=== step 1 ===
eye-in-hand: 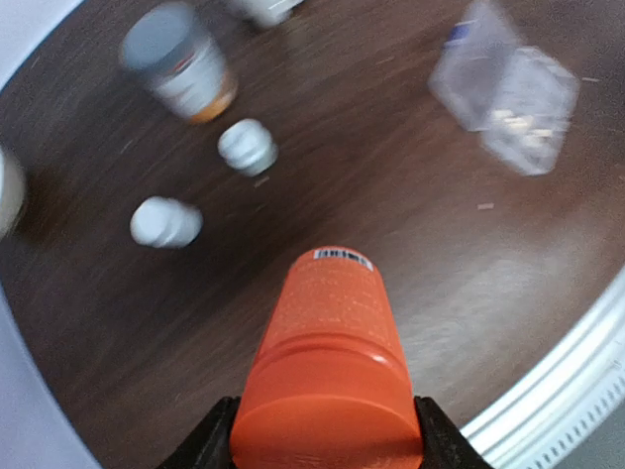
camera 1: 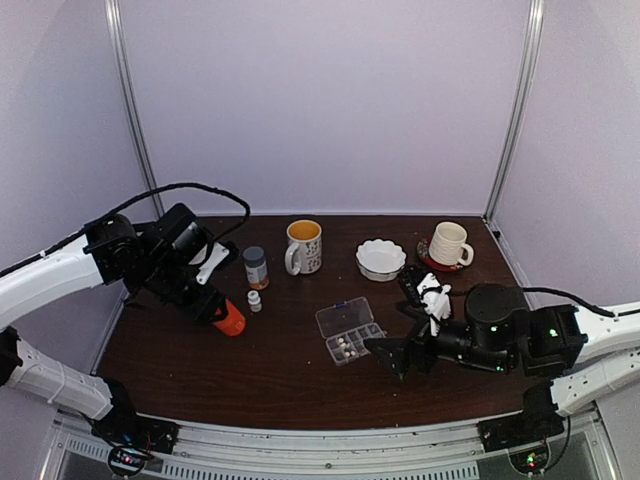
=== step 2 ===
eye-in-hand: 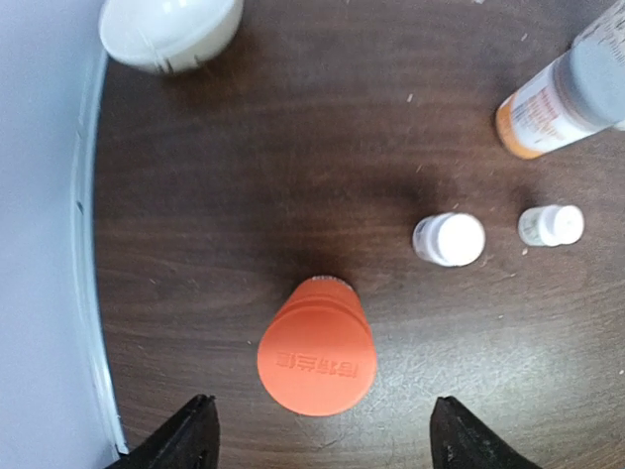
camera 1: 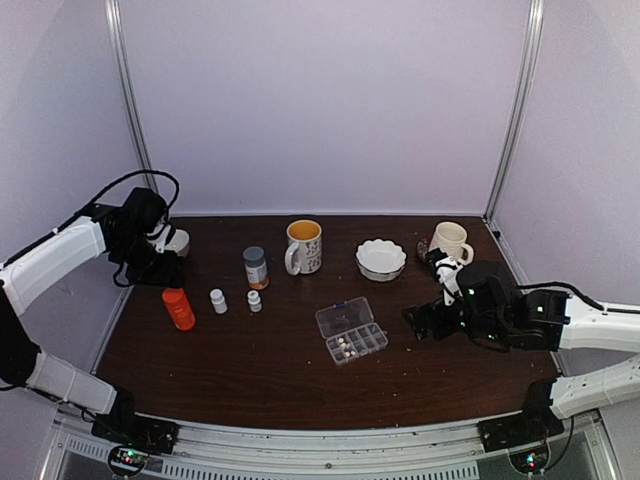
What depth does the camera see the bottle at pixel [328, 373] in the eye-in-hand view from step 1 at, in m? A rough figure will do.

0.07 m

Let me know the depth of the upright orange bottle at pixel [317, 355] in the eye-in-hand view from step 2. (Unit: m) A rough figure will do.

0.13 m

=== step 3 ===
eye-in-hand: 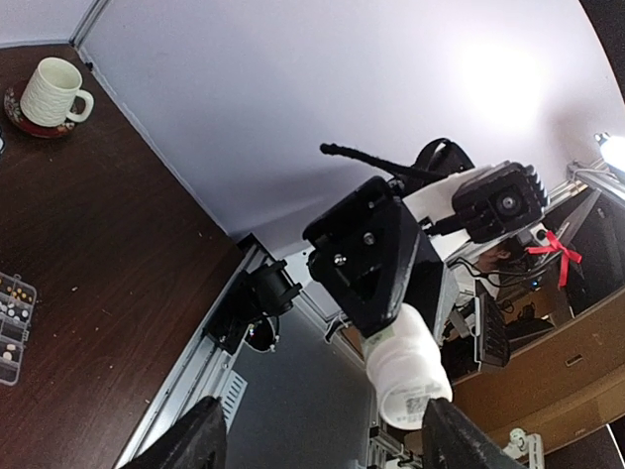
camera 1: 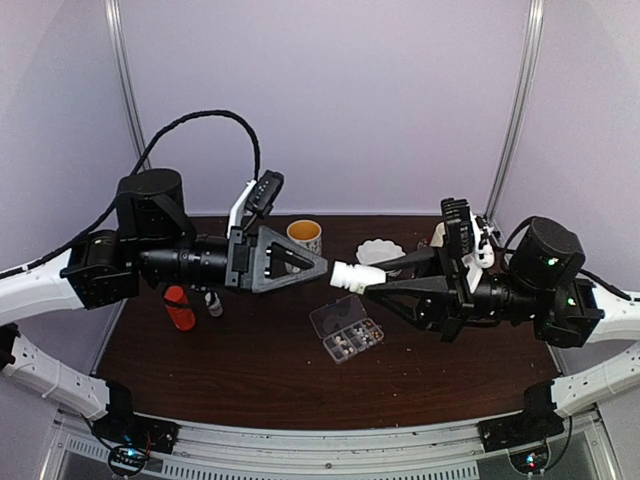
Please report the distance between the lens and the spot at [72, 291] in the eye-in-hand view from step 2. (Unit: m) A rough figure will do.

0.26 m

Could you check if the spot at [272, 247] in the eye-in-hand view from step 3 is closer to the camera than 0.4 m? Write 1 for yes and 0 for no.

0

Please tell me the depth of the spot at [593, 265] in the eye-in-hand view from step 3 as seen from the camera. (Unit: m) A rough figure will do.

3.07 m

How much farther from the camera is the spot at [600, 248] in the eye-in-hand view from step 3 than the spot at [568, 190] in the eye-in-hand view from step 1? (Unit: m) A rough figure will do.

2.75 m

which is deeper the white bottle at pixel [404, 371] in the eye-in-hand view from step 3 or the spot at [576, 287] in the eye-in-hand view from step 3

the spot at [576, 287] in the eye-in-hand view from step 3

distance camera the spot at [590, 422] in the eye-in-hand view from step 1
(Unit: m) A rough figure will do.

0.23 m

